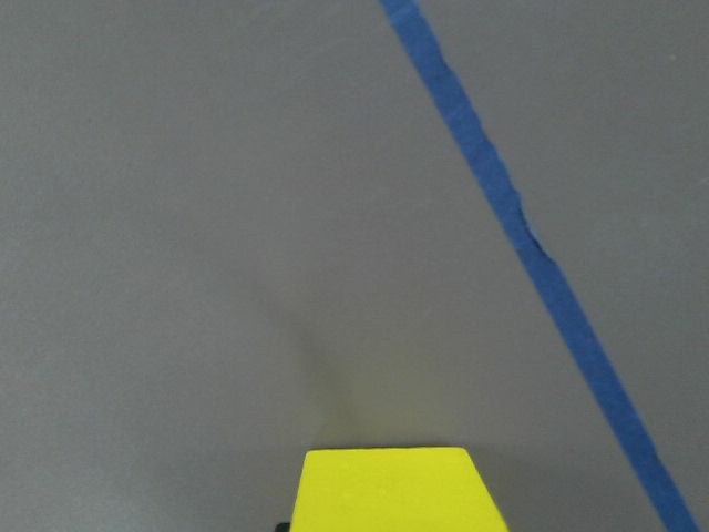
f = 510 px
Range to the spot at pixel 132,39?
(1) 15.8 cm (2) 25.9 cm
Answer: (1) 15.8 cm
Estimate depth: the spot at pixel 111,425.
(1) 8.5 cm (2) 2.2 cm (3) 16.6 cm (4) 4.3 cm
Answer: (3) 16.6 cm
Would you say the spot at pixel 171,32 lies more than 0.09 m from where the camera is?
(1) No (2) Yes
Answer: (2) Yes
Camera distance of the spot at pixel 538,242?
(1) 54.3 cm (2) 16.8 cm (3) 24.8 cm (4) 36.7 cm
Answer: (2) 16.8 cm
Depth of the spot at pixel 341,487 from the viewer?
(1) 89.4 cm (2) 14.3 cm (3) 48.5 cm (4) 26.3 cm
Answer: (2) 14.3 cm
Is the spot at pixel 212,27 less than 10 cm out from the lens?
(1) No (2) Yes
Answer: (1) No
